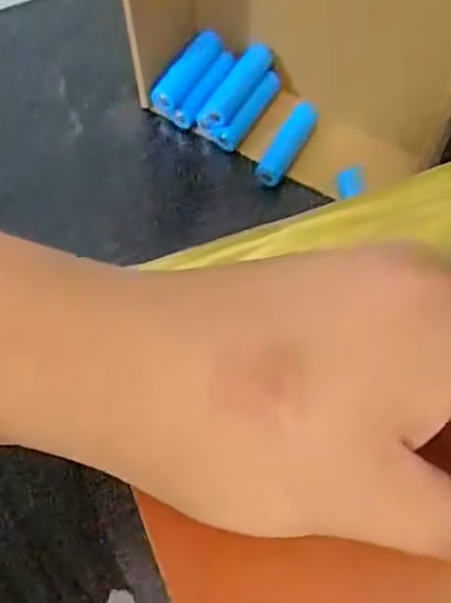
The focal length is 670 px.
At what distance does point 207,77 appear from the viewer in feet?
1.291

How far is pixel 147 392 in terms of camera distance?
154 mm

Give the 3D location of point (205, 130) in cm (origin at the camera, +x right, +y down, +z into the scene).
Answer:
(-1.1, -9.1, 39.2)

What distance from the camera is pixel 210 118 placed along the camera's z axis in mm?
387

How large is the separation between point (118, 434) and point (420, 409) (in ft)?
0.231

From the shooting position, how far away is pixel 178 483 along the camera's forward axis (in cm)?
15.6

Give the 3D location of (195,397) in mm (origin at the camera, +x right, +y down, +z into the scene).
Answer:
(-7, 21, 148)

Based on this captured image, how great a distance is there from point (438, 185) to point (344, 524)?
0.131 meters

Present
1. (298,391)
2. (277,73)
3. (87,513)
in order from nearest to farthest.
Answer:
(298,391)
(277,73)
(87,513)

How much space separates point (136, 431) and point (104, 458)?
0.016 meters

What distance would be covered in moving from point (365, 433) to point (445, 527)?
0.032m

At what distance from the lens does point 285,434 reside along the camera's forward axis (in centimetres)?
14.1

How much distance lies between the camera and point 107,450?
163 mm

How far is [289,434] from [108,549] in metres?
0.346

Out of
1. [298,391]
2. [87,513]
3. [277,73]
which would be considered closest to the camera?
[298,391]

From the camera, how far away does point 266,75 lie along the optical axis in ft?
1.278

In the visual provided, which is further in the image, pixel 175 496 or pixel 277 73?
pixel 277 73

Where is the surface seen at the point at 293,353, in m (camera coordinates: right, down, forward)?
(0.014, 0.011, 0.138)

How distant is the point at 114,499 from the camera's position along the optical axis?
0.446 metres

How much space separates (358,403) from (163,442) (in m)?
0.046

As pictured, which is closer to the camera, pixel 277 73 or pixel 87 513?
pixel 277 73

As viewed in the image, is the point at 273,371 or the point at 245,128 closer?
the point at 273,371

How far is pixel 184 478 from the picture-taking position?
0.502 ft
